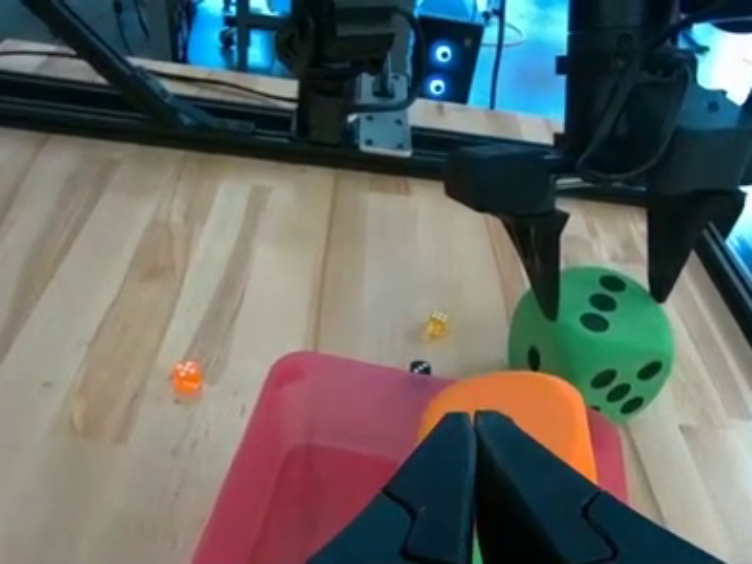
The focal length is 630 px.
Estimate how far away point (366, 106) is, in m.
0.566
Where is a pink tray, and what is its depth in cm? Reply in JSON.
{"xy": [328, 440], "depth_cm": 37.0}
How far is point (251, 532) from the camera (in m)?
0.323
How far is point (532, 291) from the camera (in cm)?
36.8
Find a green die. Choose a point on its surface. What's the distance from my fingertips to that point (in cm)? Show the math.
Where the fingertips would meet: pixel (486, 447), depth: about 10.9 cm
Green die: pixel (605, 347), depth: about 36.2 cm
Forward = object depth - fingertip depth = 36.2 - 10.9 = 25.3 cm
Right of the fingertips: about 9.4 cm
Down from the fingertips: about -1.5 cm
Total distance = sqrt(forward^2 + right^2 + down^2) = sqrt(25.3^2 + 9.4^2 + (-1.5)^2) = 27.0 cm
